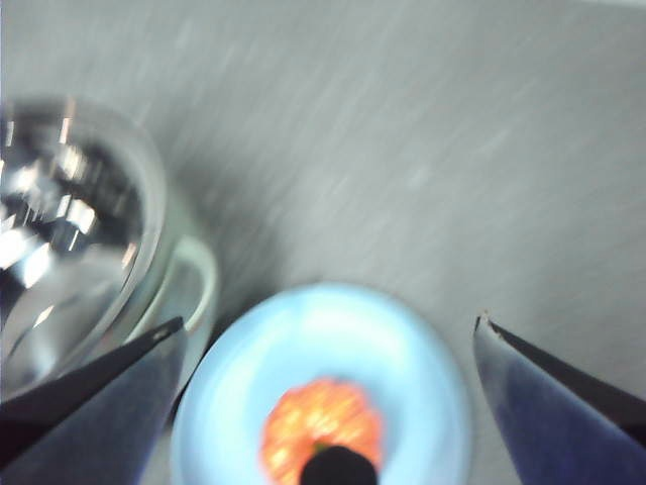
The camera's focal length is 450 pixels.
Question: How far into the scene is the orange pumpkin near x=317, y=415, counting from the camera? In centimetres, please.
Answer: 28.4

